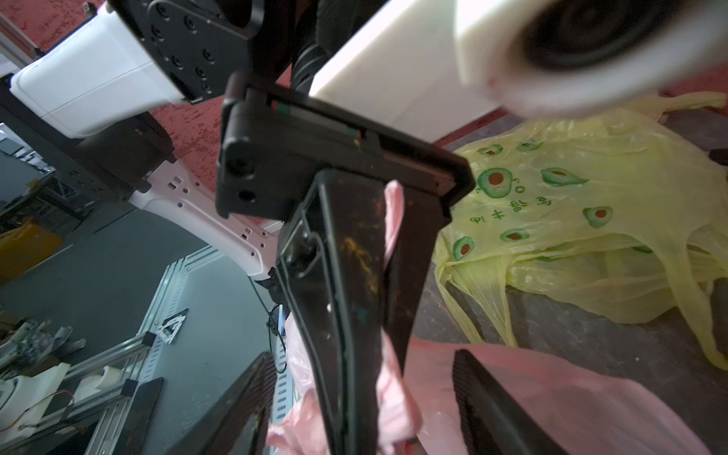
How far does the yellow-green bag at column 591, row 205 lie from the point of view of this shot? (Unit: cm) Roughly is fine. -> 37 centimeters.
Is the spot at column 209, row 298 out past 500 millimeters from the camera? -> Yes.
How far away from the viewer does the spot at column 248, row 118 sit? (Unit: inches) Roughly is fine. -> 3 inches.
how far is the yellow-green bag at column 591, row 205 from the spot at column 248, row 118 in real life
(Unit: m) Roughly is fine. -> 0.47 meters.
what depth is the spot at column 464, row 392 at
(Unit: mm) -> 84 millimeters.
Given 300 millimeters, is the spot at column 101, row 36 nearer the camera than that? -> Yes.
